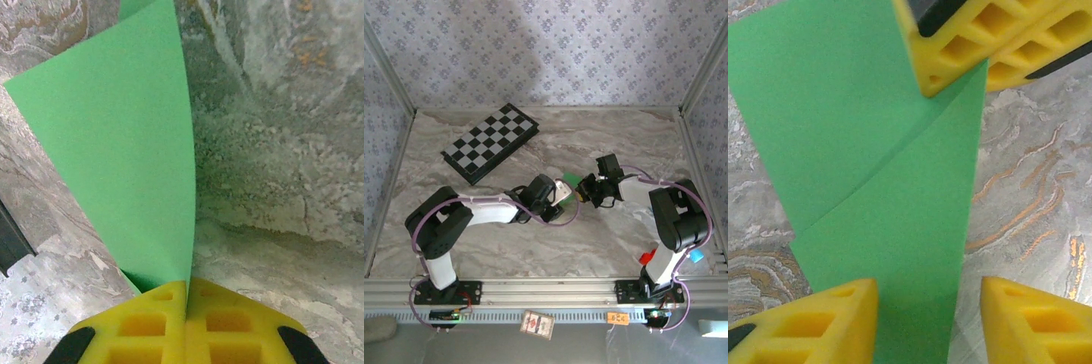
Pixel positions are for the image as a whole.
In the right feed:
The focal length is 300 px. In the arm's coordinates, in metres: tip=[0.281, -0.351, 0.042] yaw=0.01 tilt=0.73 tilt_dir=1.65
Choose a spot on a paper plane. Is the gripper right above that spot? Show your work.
Paper plane: pixel (882, 174)
Going straight down, the gripper lands at: (930, 290)
Offset right in the image ≈ -0.020 m
Offset up in the image ≈ 0.045 m
Image right, in the arm's axes = (cos(yaw), sin(yaw)) = (cos(0.01), sin(0.01)) = (1.000, 0.010)
Image up, in the arm's axes = (-sin(yaw), cos(yaw)) = (-0.010, 1.000)
Move = offset right · image right + offset up · image up = -0.020 · (1.000, 0.010) + 0.045 · (-0.010, 1.000) = (-0.020, 0.045) m
Goal = tip + move = (0.281, -0.351) + (-0.020, 0.045) = (0.261, -0.306) m
Length of the move = √((-0.020)² + 0.045²) = 0.049 m
Lined up (within 0.02 m)? 0.049 ≥ 0.02, so no
